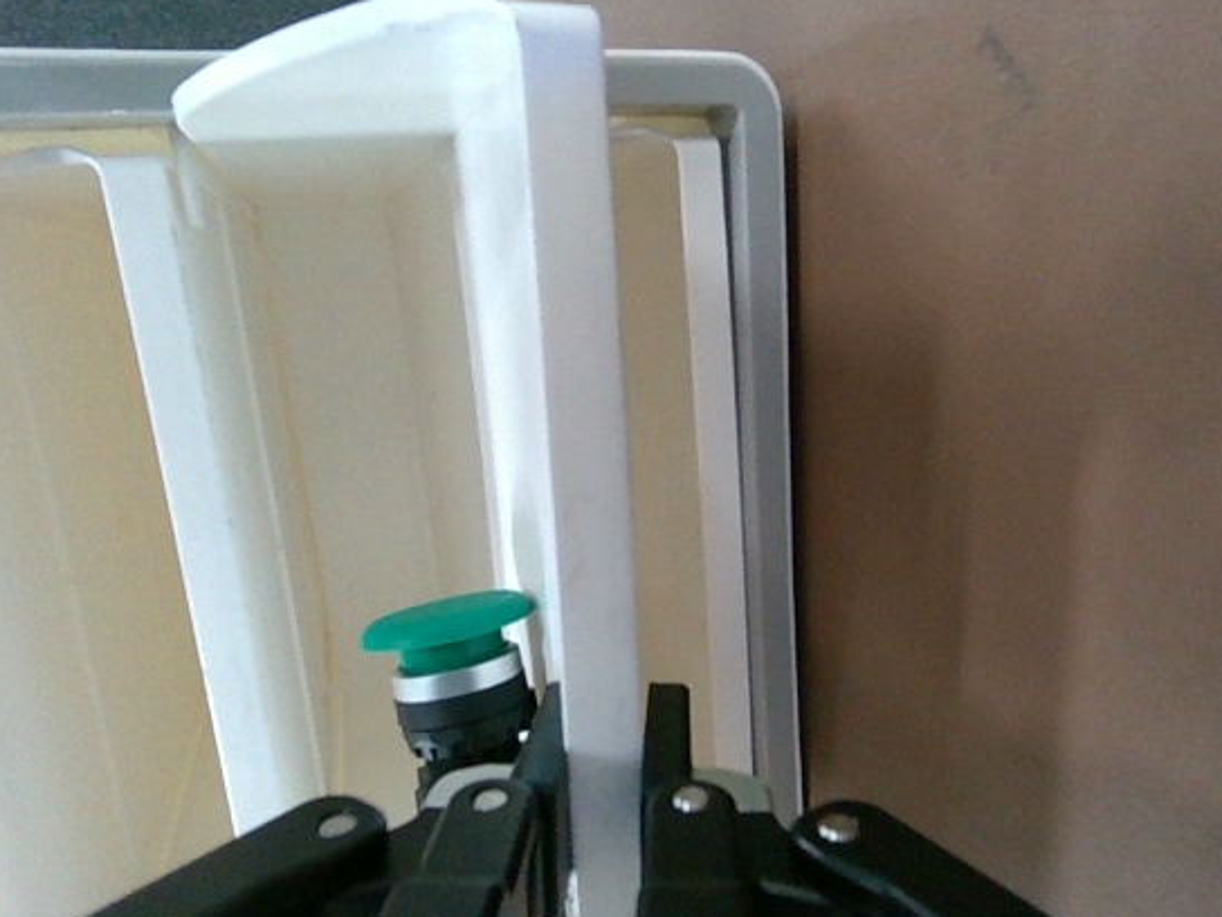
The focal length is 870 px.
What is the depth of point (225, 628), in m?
0.207
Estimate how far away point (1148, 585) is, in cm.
14.5
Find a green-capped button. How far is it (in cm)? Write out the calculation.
Pixel: (445, 634)
Edge pixels: (365, 651), (515, 621)
Apparent span = sqrt((515 - 365)**2 + (651 - 621)**2) = 153 px
True span ~ 2.8 cm
Depth = focal length * true span / apparent span = 870 * 2.8 / 153 = 15.9 cm
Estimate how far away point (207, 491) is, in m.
0.200
